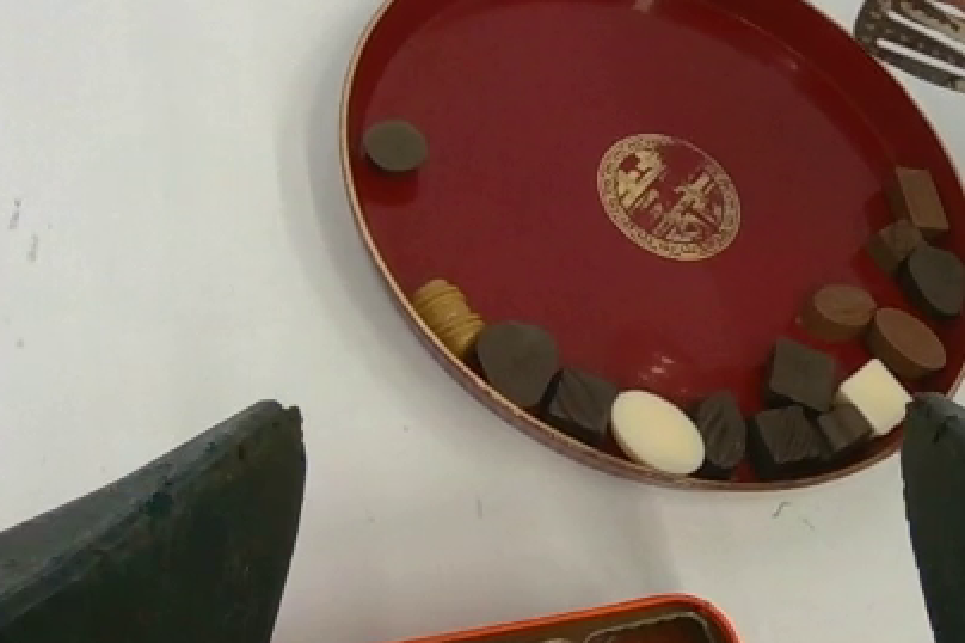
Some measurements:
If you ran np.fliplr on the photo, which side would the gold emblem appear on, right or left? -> Left.
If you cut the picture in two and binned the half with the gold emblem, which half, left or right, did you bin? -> Right.
